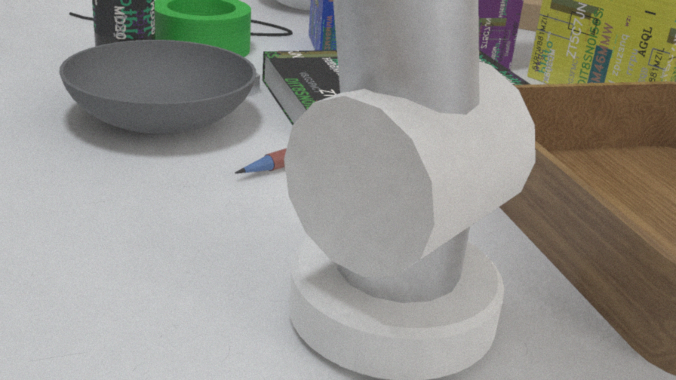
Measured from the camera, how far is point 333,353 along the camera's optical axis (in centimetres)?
40.6

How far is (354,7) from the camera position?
35.9cm

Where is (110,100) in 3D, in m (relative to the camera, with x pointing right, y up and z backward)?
(-0.178, 0.070, -0.600)

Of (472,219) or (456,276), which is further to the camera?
(456,276)

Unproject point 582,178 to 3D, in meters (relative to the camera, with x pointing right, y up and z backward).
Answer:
(0.204, 0.010, -0.642)

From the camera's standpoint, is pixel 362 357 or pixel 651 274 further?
pixel 651 274

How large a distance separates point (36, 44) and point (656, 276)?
690mm

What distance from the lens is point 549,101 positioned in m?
0.662

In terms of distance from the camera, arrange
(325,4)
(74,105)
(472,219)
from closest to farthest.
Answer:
(472,219) < (74,105) < (325,4)

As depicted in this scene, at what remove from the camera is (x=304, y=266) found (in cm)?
43.2

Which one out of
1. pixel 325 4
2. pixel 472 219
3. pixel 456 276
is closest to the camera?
pixel 472 219

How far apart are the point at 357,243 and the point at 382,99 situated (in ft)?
0.245

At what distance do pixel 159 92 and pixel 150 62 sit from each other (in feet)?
0.111

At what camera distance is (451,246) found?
1.321ft

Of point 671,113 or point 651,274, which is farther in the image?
point 671,113

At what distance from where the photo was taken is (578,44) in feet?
2.693

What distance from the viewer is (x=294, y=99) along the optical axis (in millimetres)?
692

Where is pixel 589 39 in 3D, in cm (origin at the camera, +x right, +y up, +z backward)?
(26.5, 15.9, -80.9)

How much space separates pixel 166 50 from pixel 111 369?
1.373 feet

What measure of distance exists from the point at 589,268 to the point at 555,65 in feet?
1.374

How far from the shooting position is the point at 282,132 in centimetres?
68.4

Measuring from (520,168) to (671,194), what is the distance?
28.2 cm

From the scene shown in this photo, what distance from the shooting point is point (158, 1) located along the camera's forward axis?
0.858 metres
